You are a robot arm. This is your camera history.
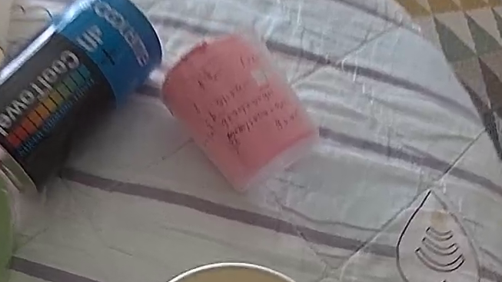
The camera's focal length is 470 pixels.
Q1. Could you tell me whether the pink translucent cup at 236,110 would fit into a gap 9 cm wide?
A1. yep

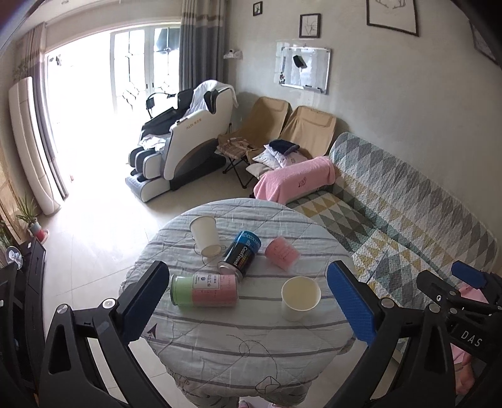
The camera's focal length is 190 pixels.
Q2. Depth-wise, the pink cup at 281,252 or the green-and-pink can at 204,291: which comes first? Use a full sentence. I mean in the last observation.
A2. Between the green-and-pink can at 204,291 and the pink cup at 281,252, the nearer to the camera turns out to be the green-and-pink can.

